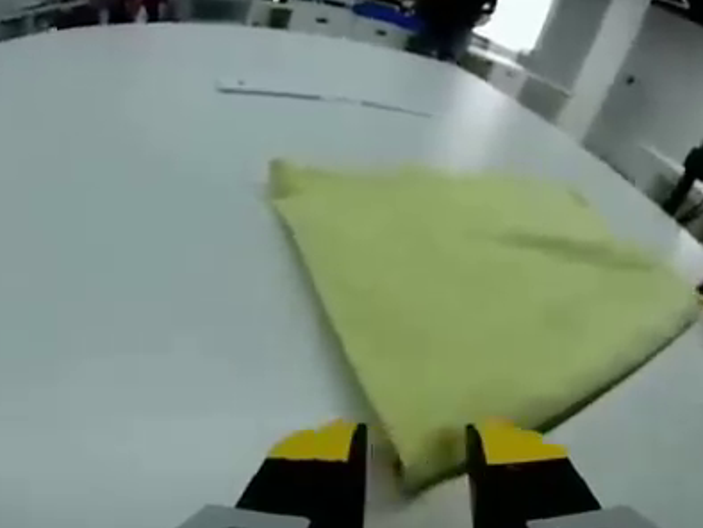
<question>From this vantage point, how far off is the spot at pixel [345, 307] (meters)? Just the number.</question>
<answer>0.176</answer>
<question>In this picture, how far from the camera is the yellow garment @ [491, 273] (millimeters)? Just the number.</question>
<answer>217</answer>
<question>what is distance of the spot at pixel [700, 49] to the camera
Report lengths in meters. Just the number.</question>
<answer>2.602</answer>
